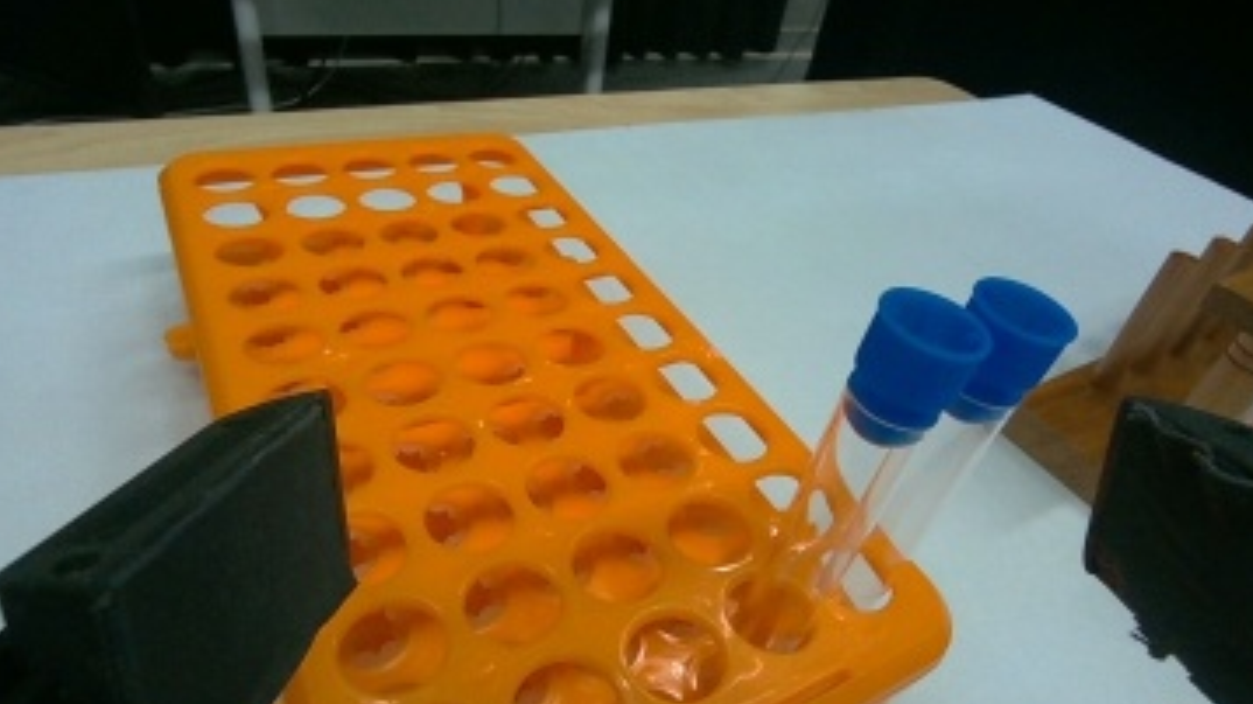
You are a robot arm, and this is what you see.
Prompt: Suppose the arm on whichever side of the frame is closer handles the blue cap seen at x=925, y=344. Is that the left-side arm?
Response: No.

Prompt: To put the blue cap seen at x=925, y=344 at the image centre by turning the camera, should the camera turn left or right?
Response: Right.

